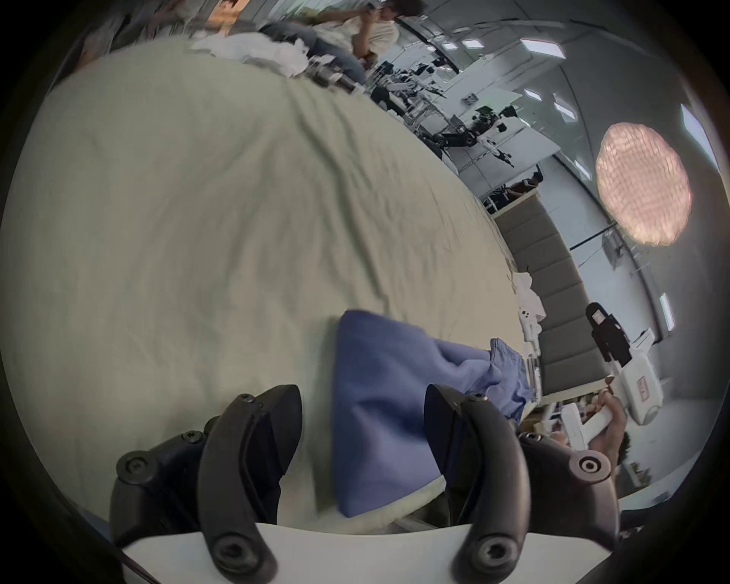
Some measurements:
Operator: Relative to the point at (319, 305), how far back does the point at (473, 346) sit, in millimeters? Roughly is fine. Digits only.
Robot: 152
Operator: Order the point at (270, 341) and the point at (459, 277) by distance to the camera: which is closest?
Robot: point at (270, 341)
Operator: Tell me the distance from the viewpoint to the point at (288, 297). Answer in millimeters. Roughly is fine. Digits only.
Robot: 143
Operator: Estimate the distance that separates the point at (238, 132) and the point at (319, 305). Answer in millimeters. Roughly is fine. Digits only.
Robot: 210
